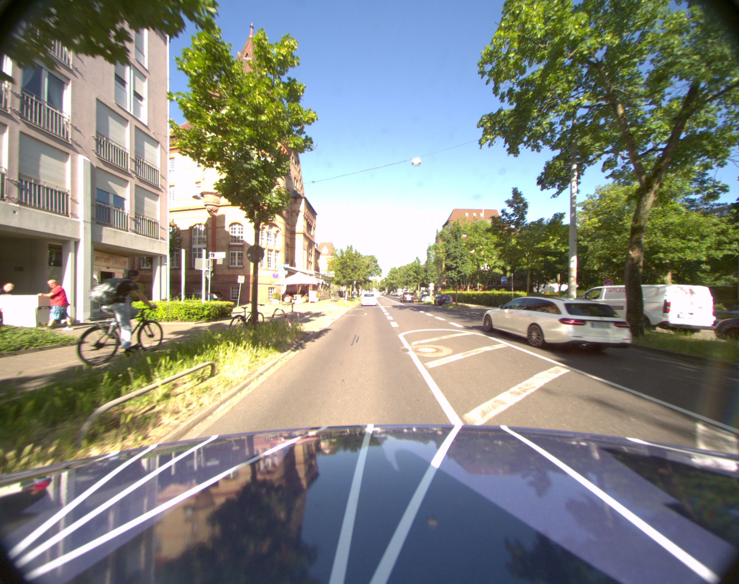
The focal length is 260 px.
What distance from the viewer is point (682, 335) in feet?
27.8

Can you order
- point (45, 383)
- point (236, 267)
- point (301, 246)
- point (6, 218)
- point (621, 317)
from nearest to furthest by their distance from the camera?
point (45, 383)
point (621, 317)
point (6, 218)
point (236, 267)
point (301, 246)

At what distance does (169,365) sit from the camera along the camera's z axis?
4.38 metres

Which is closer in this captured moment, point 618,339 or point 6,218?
point 618,339

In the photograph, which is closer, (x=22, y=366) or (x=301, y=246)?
(x=22, y=366)

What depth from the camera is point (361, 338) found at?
9.34 metres

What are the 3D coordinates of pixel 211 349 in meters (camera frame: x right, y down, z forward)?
(-3.31, 1.13, 5.38)

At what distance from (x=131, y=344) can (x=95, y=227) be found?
367 inches

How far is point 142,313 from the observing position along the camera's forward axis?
17.7 feet

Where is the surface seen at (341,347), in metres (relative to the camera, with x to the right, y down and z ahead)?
(-0.90, 1.59, 7.85)

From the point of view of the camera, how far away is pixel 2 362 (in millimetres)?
4962

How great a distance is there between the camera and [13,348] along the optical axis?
17.2 ft

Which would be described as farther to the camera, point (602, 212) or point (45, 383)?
point (602, 212)

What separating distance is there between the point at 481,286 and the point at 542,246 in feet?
153

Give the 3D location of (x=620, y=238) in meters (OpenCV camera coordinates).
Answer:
(21.96, -4.91, 22.80)

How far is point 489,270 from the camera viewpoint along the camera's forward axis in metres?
50.8

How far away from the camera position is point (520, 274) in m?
49.0

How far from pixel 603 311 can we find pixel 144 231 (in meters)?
18.6

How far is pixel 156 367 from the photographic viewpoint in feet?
13.6

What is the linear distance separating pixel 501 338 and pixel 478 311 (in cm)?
1540

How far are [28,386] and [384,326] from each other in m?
9.96

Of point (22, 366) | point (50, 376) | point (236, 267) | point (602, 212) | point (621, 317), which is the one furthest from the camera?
point (236, 267)

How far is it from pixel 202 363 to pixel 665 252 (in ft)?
88.7
